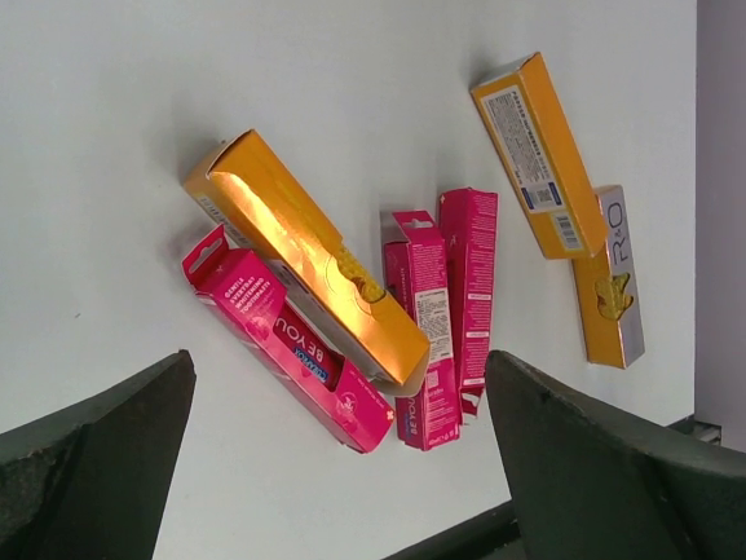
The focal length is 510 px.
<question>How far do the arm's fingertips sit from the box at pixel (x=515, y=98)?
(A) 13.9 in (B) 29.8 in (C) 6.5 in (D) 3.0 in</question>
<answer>(A)</answer>
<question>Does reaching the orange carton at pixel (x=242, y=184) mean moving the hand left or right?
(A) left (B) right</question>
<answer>(A)</answer>
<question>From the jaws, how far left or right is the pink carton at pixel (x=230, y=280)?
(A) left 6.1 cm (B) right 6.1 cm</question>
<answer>(A)</answer>
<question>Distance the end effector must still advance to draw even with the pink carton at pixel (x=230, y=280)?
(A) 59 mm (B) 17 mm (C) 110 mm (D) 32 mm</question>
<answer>(C)</answer>
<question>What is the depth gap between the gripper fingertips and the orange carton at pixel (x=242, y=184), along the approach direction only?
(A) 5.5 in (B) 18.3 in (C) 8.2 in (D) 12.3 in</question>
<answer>(A)</answer>
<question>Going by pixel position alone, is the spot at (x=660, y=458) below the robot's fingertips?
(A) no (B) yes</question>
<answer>(B)</answer>
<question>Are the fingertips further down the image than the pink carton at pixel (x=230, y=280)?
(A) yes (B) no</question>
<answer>(A)</answer>
